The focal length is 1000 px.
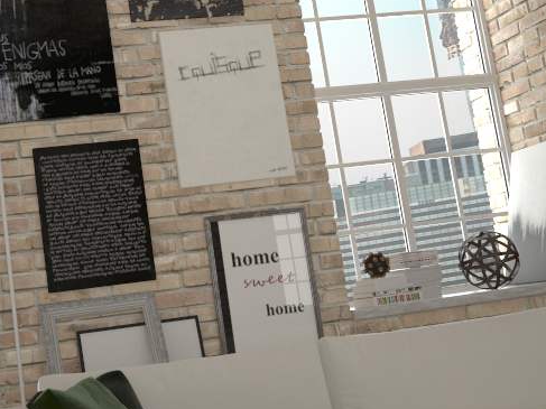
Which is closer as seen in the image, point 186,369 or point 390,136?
point 186,369

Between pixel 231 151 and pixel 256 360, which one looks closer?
pixel 256 360

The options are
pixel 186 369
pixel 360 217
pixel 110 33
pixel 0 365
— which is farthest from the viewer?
pixel 360 217

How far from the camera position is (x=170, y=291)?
186 inches

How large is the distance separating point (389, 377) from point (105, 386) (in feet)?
3.24

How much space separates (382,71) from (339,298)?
1630 millimetres

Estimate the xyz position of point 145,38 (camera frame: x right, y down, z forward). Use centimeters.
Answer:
(-63, -81, 484)

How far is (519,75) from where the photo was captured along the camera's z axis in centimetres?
595

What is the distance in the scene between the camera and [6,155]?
4555 millimetres

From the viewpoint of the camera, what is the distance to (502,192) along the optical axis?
613 cm

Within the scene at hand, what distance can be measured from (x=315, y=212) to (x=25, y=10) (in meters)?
1.72

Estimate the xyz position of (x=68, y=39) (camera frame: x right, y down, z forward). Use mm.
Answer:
(-977, -791, 4698)

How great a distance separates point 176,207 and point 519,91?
2.32 metres

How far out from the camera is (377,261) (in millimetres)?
5208

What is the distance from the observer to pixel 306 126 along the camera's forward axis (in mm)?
5044

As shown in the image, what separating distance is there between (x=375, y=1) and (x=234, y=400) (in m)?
3.34

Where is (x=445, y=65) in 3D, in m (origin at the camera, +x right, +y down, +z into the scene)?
(1.02, -0.84, 6.13)

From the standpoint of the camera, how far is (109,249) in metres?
4.62

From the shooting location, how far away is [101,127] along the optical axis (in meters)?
4.71

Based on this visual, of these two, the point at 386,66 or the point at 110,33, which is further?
the point at 386,66

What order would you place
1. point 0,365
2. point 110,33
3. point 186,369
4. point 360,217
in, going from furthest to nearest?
1. point 360,217
2. point 110,33
3. point 0,365
4. point 186,369

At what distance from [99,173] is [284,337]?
118 centimetres

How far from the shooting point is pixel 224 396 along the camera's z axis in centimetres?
338
